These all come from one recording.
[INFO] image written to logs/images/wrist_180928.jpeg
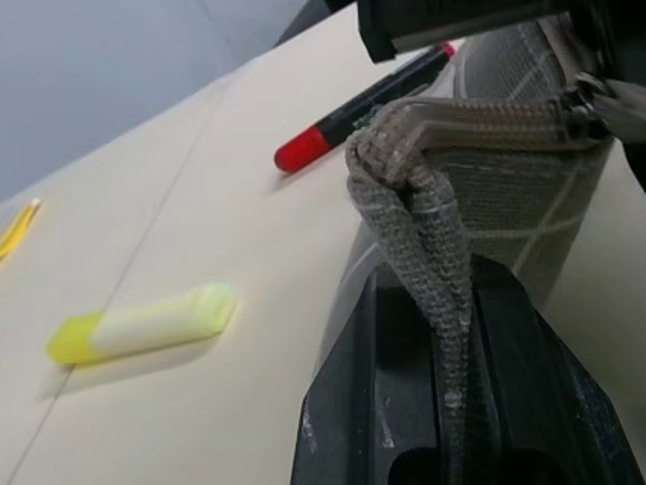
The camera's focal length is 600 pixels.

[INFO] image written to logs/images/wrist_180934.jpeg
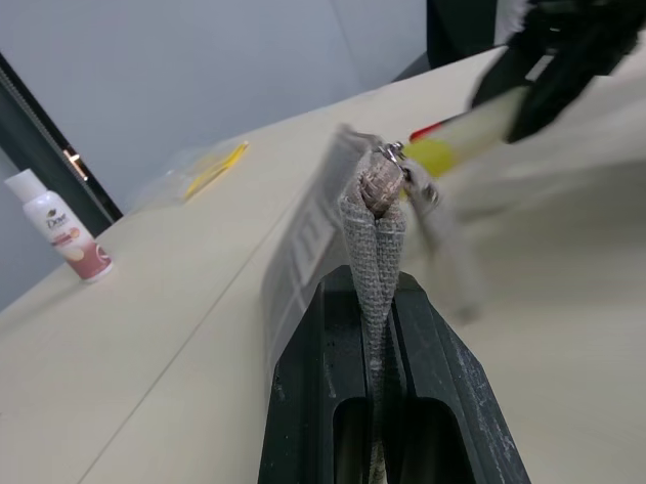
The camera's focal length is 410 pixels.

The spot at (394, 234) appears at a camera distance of 7.2 centimeters.
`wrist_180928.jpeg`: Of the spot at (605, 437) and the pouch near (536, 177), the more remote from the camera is the pouch near (536, 177).
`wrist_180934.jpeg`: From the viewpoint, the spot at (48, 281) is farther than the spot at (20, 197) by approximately 12.7 centimeters.
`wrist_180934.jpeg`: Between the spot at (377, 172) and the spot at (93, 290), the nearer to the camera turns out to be the spot at (377, 172).
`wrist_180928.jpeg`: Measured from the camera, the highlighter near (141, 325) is 32.4 centimeters away.
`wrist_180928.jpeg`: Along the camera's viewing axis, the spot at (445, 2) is 12.1 centimeters out.
